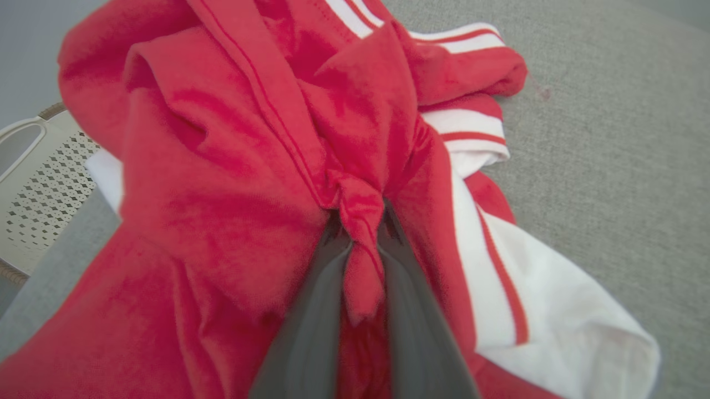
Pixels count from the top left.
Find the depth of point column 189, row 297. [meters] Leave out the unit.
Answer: 0.086
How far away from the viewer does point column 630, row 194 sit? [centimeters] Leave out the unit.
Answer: 10.2
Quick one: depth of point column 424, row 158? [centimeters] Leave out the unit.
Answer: 9.9
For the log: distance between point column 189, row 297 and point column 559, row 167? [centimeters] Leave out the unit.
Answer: 14.5
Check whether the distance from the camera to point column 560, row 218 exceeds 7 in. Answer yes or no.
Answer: no
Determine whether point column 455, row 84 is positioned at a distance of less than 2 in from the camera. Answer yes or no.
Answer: no
